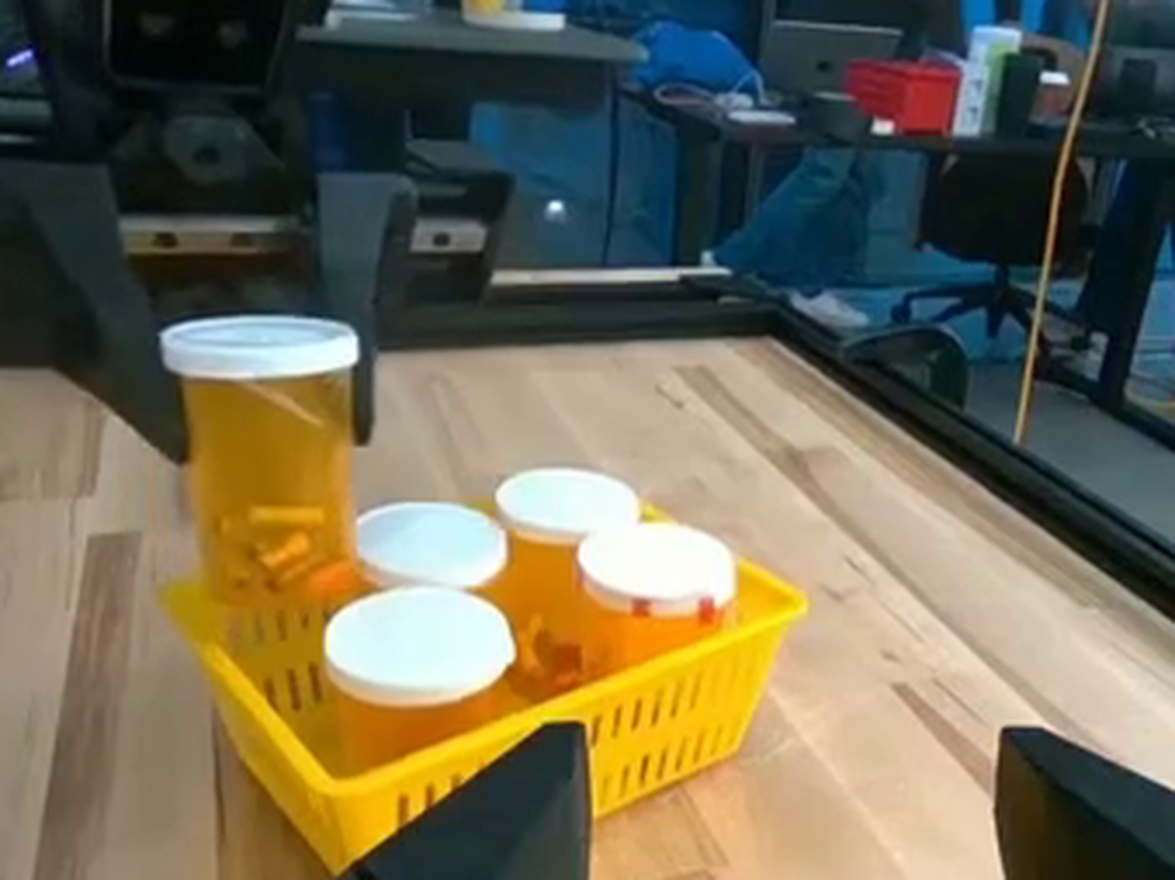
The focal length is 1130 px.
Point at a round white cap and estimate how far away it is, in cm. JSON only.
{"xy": [563, 504], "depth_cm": 34.6}
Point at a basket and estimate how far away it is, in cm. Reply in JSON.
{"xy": [663, 711], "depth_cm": 31.1}
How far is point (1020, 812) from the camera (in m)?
0.098
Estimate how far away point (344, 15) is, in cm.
110.7
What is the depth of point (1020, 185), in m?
3.030
